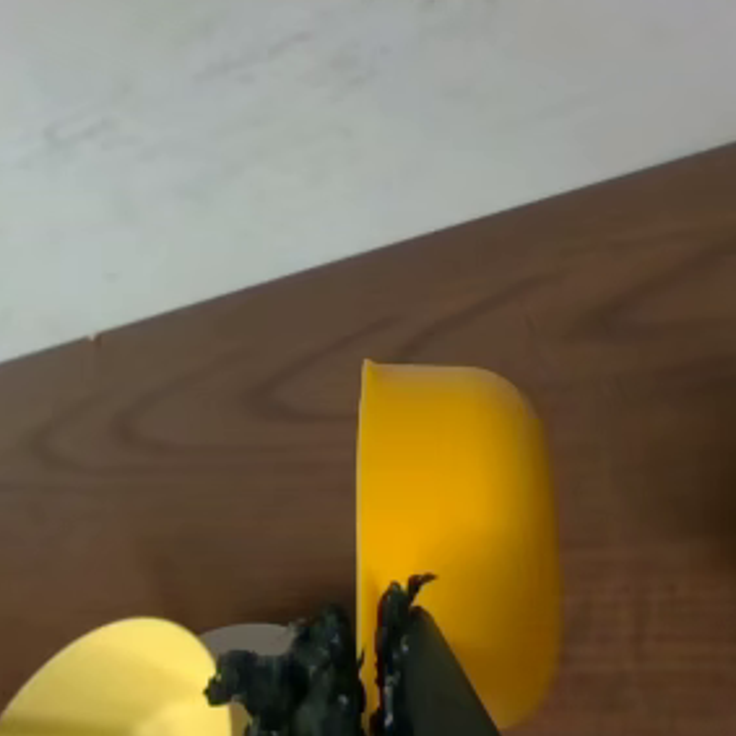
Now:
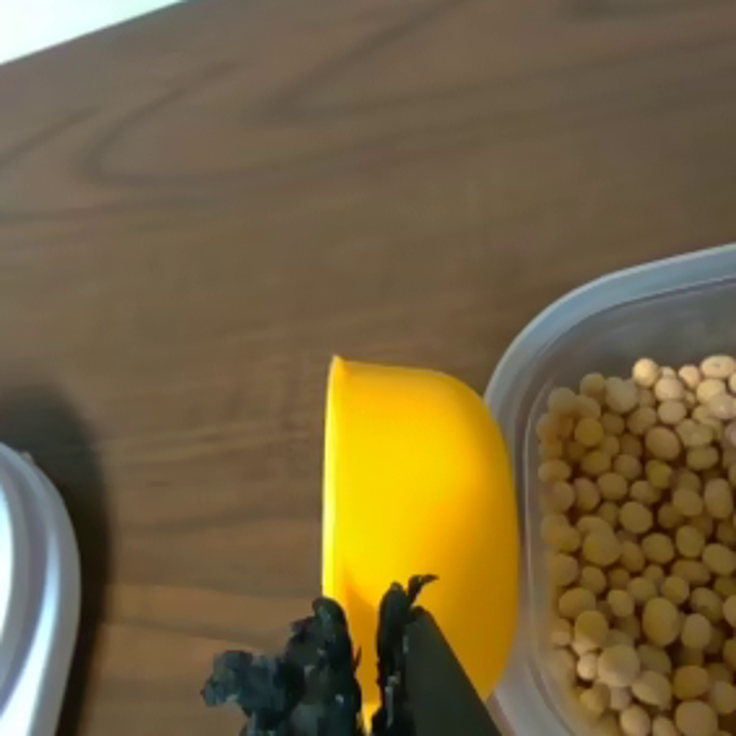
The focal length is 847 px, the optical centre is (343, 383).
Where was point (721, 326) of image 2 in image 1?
out of view
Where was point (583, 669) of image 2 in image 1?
out of view
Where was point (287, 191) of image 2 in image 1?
[609, 408]
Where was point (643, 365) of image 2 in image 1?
out of view
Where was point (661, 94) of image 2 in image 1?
out of view
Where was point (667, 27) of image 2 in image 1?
out of view
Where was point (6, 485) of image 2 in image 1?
hidden
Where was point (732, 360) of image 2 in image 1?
out of view
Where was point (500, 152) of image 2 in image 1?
out of view
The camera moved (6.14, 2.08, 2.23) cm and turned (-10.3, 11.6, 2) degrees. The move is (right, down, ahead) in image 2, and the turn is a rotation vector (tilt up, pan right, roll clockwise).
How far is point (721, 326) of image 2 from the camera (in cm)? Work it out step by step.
Same point in image 1: out of view, so can't triangulate
Depth ≈ 18.7 cm
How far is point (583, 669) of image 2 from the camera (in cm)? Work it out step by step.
Same point in image 1: out of view, so can't triangulate
Depth ≈ 15.9 cm
